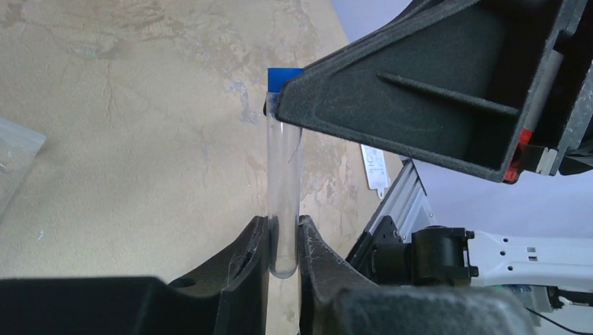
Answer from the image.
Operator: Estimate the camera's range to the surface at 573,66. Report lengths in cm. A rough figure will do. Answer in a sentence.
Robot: The range from the camera to the surface at 573,66 is 10 centimetres.
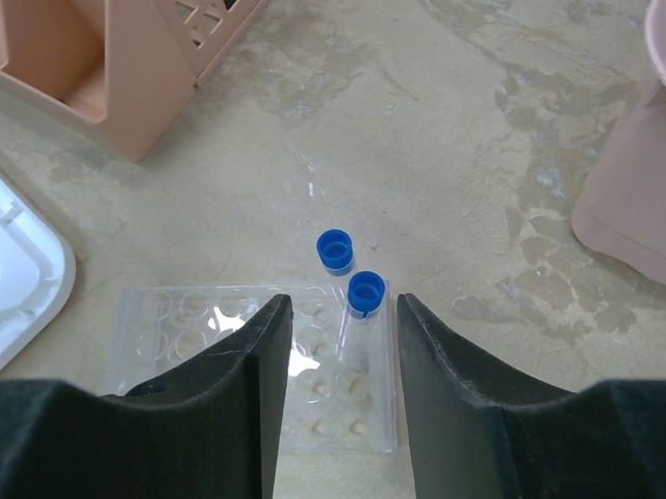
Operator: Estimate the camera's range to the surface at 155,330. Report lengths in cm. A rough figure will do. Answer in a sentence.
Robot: The range from the camera to the surface at 155,330 is 25 centimetres.
